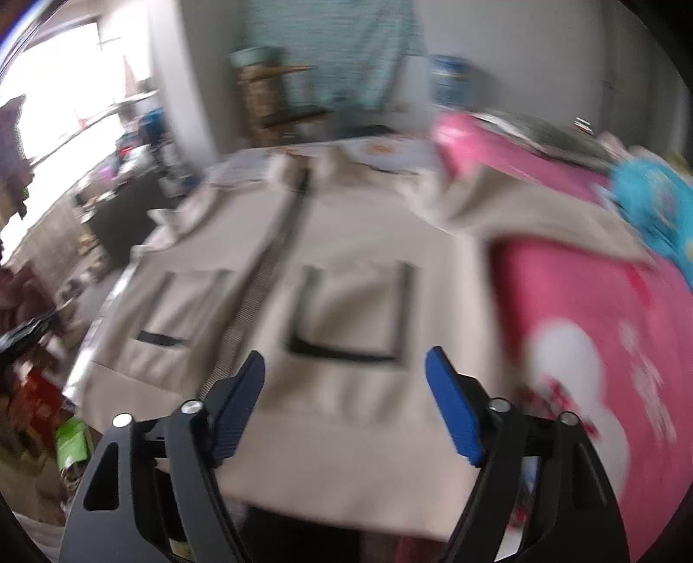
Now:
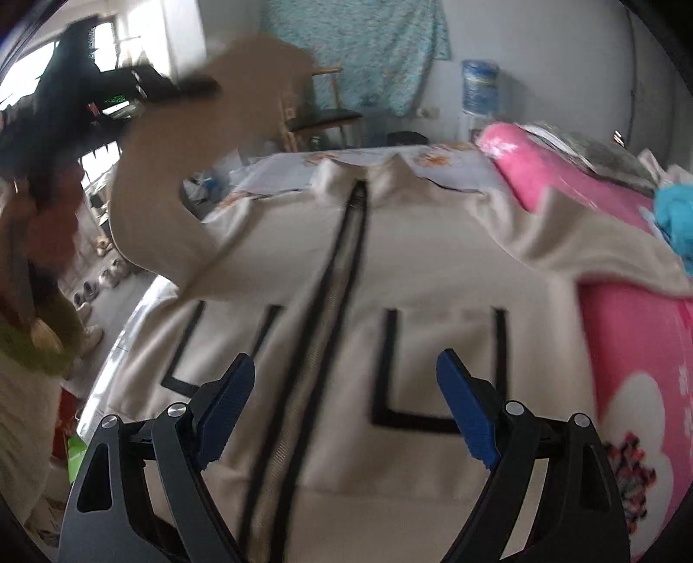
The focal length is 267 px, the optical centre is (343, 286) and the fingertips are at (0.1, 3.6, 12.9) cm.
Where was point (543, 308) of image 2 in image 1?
[452, 263]
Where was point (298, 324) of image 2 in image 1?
[241, 283]
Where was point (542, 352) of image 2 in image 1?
[445, 299]
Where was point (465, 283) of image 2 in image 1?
[383, 245]
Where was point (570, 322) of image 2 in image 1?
[480, 274]
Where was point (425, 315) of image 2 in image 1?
[344, 272]
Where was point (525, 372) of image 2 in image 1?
[427, 316]
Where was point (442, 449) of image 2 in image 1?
[343, 375]
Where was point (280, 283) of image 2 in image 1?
[232, 253]
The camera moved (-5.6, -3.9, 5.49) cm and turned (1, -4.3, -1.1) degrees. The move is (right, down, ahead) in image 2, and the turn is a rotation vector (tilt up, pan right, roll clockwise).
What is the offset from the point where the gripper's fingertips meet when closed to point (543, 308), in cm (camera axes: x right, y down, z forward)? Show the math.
Match in image 1: (452, 263)
Lens distortion: too large to triangulate
Estimated depth ≈ 20.2 cm
Right of the camera ≈ 19.1 cm
Down from the camera ≈ 2.1 cm
Offset = (right, down, depth) - fingertips = (19.1, 2.1, 20.2) - (0.1, 3.6, 12.9) = (19.0, -1.5, 7.3) cm
Would the fingertips close on that exact spot? no
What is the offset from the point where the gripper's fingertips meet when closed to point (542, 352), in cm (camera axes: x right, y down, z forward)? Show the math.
Match in image 1: (445, 299)
Lens distortion: too large to triangulate
Estimated depth ≈ 17.8 cm
Right of the camera ≈ 17.1 cm
Down from the camera ≈ 5.7 cm
Offset = (right, down, depth) - fingertips = (17.1, 5.7, 17.8) - (0.1, 3.6, 12.9) = (17.0, 2.1, 4.9) cm
Would the fingertips close on that exact spot? no
